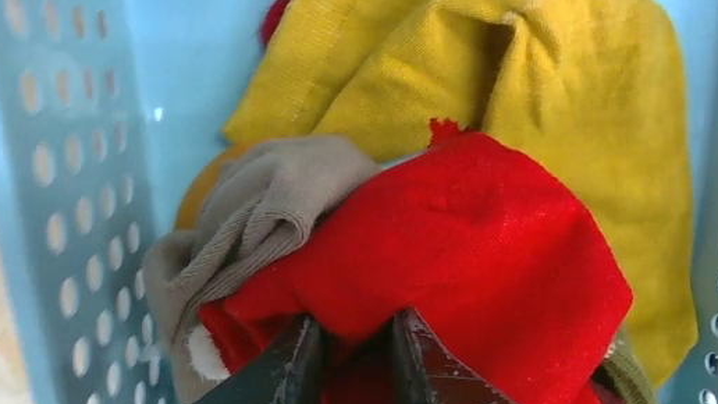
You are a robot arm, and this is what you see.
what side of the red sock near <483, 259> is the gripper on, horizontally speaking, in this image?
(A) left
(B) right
A
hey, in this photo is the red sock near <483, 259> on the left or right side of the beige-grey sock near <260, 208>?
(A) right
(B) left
A
